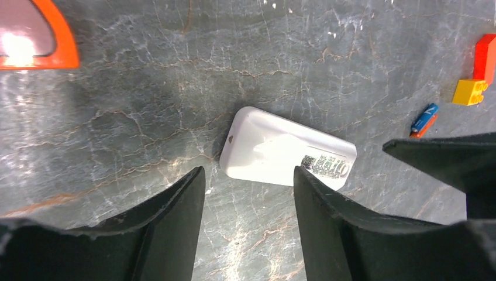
Input: How far away is the blue battery at <431, 110> from the hand's fingertips (cm)? A rough figure will do.
Output: 28 centimeters
Input: Which way is the red block at <484, 64> from the fingertips, left or right, and how far (cm)? A rough figure will do.
Output: 31 centimeters to the right
Input: How far would the fingers have to move in a straight line to touch the yellow block at <467, 96> (cm)? A rough figure will do.
Output: 35 centimeters
